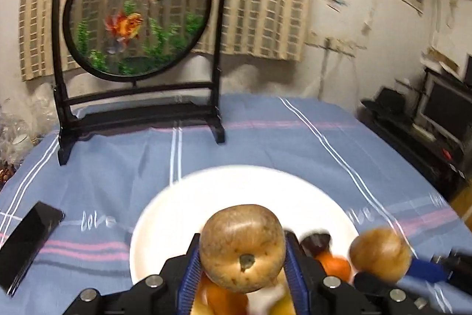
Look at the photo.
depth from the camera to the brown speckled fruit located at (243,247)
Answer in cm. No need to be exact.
9 centimetres
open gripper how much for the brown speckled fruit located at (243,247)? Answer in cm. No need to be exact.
4 centimetres
